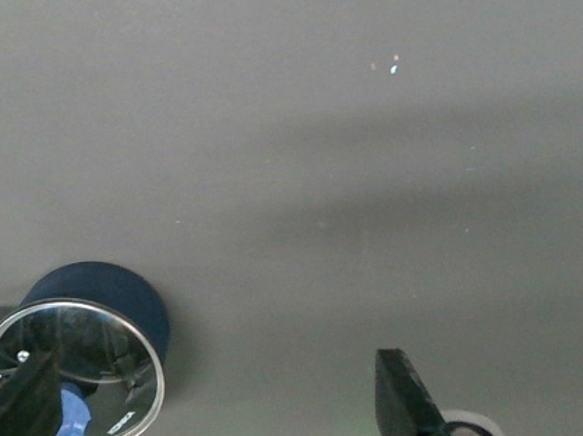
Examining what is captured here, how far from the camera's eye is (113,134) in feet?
1.631

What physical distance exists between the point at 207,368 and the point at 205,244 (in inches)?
5.95

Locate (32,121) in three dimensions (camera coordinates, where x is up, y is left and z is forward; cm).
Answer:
(9.0, 24.4, 48.7)

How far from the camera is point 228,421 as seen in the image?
0.634 meters

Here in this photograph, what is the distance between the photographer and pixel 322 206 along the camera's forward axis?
0.540m

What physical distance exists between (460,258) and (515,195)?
0.082 meters

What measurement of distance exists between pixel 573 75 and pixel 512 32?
0.241 feet

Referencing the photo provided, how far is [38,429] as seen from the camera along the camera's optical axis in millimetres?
134

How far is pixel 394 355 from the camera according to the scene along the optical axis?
147 mm

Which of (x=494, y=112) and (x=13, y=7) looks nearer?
(x=13, y=7)

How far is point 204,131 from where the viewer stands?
503mm

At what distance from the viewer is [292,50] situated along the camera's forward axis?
1.574 ft

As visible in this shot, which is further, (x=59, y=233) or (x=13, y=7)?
(x=59, y=233)

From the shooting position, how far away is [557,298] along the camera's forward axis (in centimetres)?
59.7

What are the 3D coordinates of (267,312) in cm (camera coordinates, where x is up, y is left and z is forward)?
(-10.0, 2.7, 58.2)

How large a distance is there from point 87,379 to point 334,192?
0.296m

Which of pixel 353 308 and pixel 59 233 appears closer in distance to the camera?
pixel 59 233

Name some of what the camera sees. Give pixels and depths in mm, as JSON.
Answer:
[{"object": "lidded dark blue pot", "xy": [103, 322], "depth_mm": 491}]
